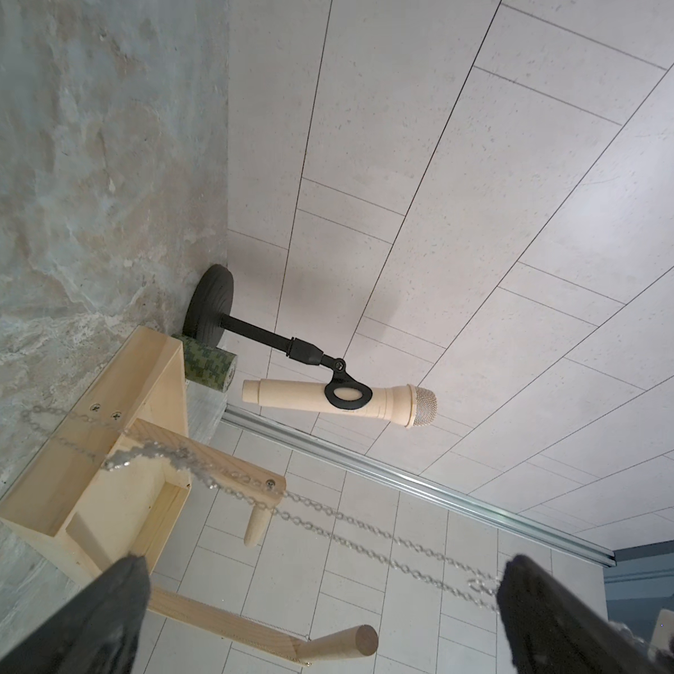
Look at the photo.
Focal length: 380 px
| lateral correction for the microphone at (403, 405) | right by 3.7 in |
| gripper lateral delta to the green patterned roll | left by 4.3 in |
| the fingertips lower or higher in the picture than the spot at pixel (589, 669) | higher |
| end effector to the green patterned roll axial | 10.2 in |
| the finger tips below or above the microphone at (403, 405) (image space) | below |
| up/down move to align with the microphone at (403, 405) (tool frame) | down by 6.2 in |
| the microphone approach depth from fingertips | 11.7 in |
